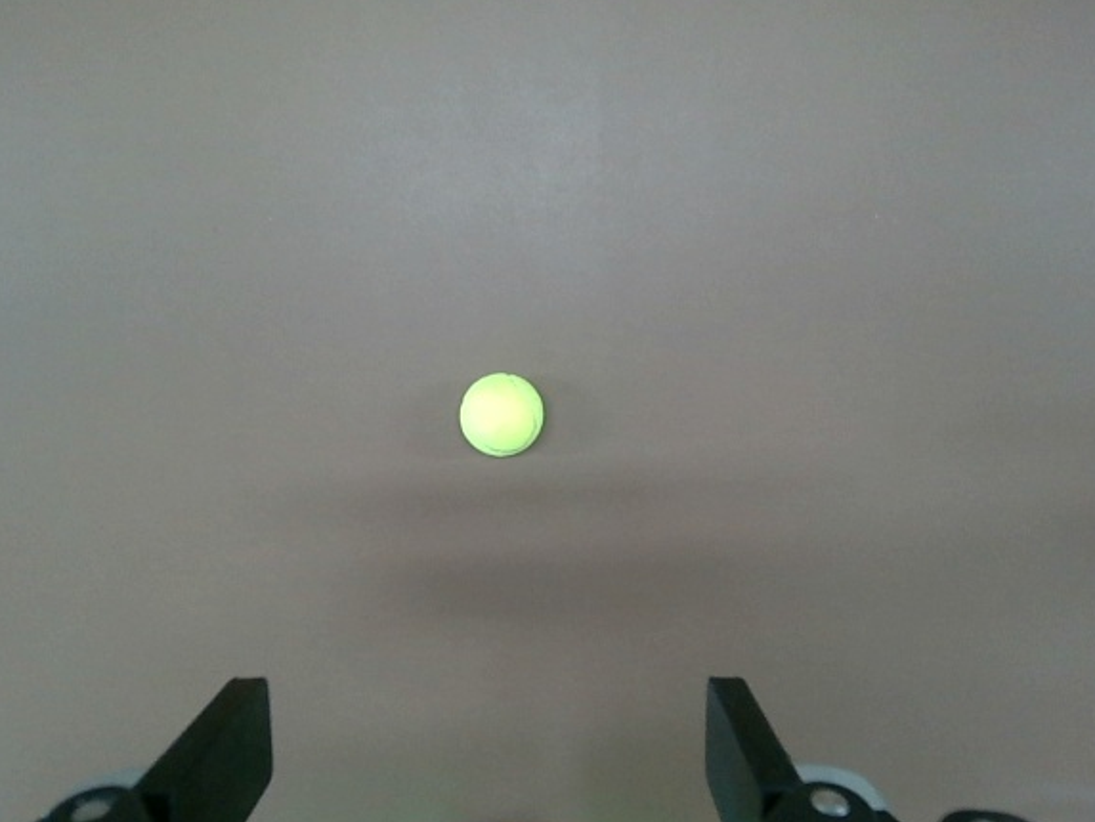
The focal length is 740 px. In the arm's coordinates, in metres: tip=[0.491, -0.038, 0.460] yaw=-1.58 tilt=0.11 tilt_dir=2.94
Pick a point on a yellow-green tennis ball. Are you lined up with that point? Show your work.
Yellow-green tennis ball: pixel (503, 406)
Going straight down, the gripper lands at: (535, 377)
Gap right in the image ≈ -0.024 m
Gap up in the image ≈ -0.014 m
Image right, in the arm's axes = (cos(yaw), sin(yaw)) = (cos(-1.58), sin(-1.58)) = (-0.009, -1.000)
Image up, in the arm's axes = (-sin(yaw), cos(yaw)) = (1.000, -0.009)
Move = gap right × image right + gap up × image up = -0.024 × (-0.009, -1.000) + (-0.014) × (1.000, -0.009) = (-0.014, 0.024) m
Goal = tip + move = (0.491, -0.038) + (-0.014, 0.024) = (0.477, -0.014) m
Length of the move = √((-0.014)² + 0.024²) = 0.028 m
Lined up (within 0.02 m)? 0.028 ≥ 0.02, so no
